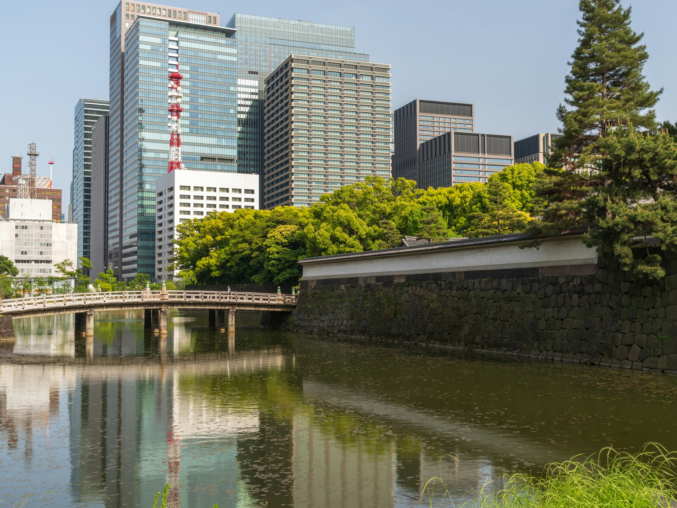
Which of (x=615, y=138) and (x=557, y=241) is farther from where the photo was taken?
(x=557, y=241)

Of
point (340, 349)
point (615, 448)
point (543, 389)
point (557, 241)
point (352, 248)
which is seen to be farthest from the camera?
point (352, 248)

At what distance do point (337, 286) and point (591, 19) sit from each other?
75.3ft

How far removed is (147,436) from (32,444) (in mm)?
2139

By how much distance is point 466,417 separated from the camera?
14.2 metres

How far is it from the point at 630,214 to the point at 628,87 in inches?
330

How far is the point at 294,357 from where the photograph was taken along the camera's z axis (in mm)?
28229

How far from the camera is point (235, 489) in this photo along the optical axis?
916 cm

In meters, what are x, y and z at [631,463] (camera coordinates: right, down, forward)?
(4.05, 2.89, 8.16)

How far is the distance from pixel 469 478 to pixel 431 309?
22.8 metres

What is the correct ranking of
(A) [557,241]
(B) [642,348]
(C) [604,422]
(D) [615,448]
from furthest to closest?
(A) [557,241], (B) [642,348], (C) [604,422], (D) [615,448]

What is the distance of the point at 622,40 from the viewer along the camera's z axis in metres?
24.7

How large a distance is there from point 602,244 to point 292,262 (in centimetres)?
3429

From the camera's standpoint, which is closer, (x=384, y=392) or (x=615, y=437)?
(x=615, y=437)

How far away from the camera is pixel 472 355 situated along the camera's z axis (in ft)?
87.4

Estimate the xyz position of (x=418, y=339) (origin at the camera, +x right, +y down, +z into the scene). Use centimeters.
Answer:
(432, 462, 3239)

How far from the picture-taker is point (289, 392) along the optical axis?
1845 centimetres

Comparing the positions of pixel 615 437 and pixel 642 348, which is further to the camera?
pixel 642 348

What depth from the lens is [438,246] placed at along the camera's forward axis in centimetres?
3194

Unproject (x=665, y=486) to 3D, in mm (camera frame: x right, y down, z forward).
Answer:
(4970, 3528, 8940)

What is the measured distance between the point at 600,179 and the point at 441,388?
37.1 feet

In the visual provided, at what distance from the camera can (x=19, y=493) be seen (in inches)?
366

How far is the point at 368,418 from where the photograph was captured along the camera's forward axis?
47.3 feet
